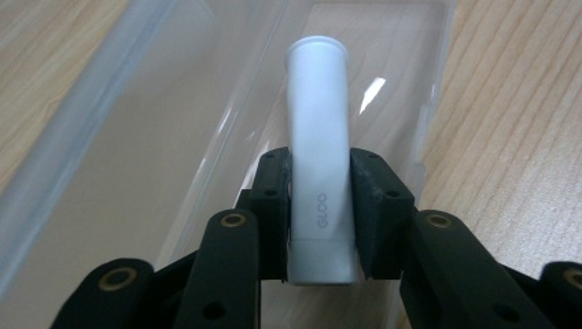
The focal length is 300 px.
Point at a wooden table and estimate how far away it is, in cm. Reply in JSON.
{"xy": [507, 124], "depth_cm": 11.1}
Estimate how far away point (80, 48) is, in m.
0.20
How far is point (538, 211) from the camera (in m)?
0.10
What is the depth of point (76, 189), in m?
0.15
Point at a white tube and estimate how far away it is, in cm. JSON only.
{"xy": [316, 137], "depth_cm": 9.4}
